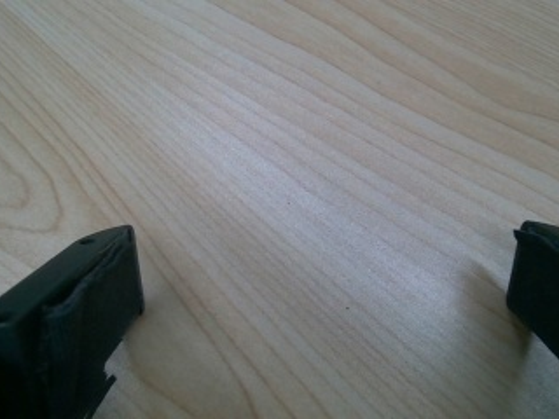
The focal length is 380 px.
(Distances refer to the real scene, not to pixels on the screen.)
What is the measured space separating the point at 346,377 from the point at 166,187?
0.071m

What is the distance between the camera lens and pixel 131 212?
0.109 m

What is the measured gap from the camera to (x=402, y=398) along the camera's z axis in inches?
3.36

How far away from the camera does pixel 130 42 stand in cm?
14.1

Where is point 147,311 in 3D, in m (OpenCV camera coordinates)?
(-0.033, 0.026, 0.096)

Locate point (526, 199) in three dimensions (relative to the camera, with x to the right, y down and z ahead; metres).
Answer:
(0.072, -0.003, 0.107)

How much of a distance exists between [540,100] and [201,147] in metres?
0.113

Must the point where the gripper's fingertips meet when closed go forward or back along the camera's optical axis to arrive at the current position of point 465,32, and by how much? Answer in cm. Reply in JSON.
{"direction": "forward", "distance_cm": 2.7}

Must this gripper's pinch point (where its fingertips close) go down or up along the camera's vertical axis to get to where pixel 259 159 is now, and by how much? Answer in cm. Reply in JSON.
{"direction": "up", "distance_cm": 2.2}

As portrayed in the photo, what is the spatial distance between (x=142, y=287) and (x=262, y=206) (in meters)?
0.038

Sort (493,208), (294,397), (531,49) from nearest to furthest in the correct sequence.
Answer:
(294,397)
(493,208)
(531,49)

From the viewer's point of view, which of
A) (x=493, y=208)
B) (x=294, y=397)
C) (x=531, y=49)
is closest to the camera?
(x=294, y=397)

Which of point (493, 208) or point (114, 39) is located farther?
point (114, 39)

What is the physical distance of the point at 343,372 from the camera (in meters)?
0.088

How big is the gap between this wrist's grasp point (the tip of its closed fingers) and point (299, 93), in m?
0.048

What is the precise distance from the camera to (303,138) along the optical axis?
0.119 metres

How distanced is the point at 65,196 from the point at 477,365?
0.390ft

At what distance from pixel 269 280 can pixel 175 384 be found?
33 mm

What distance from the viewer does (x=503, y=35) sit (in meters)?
0.138

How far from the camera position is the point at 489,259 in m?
0.100

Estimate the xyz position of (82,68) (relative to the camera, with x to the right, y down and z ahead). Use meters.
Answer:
(-0.069, -0.050, 0.135)

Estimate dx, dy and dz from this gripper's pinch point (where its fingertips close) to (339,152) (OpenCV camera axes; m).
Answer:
(0.006, -0.024, 0.004)

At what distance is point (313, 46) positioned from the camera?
0.451 ft

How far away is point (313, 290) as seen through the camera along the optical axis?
3.83 inches

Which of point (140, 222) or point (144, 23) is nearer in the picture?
point (140, 222)

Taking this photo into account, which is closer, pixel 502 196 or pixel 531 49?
pixel 502 196

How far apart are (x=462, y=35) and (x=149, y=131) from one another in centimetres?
11.8
